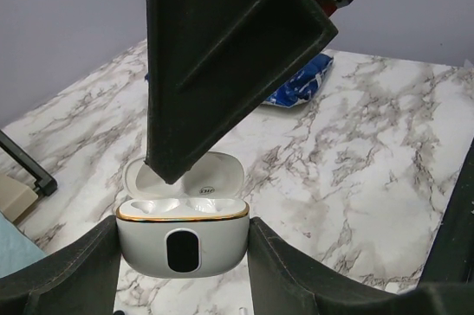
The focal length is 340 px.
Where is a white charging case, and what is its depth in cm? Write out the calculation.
Position in the image: (183, 247)
Opposite edges: (117, 221), (247, 211)
Span in pixels = √((247 − 117)² + (221 − 211)²) = 130 px
Actual span ≈ 5.0 cm
Depth = focal length × actual span / span in pixels = 340 × 5.0 / 130 = 13.1 cm
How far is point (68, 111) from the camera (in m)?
0.653
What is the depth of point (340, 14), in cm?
63.5
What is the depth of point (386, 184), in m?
0.395
